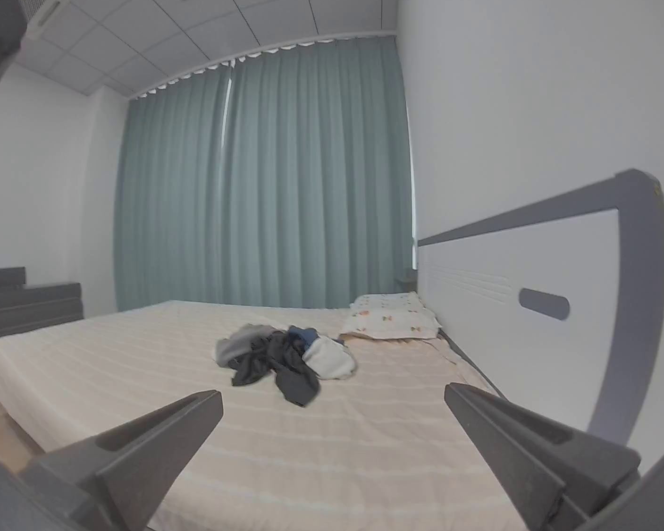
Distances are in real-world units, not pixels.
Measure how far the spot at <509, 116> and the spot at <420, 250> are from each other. 108.0 cm
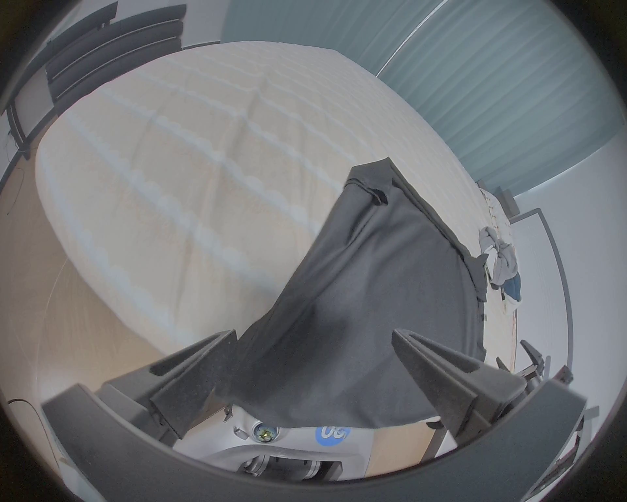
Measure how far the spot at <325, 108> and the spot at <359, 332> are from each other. 38.0 cm
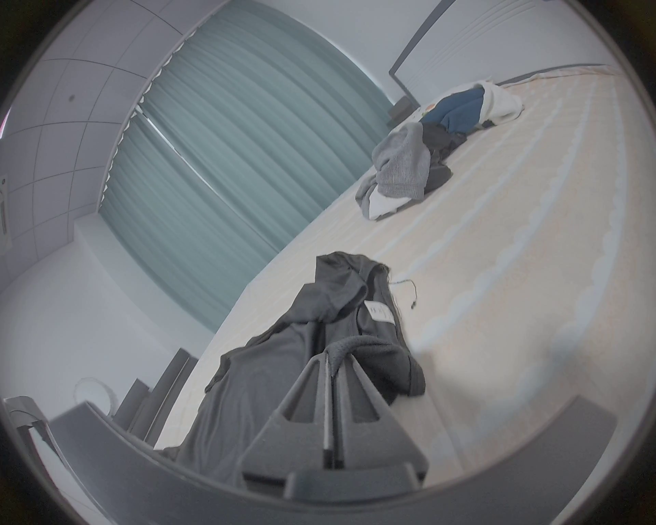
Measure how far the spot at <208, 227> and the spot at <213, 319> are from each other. 126.4 cm
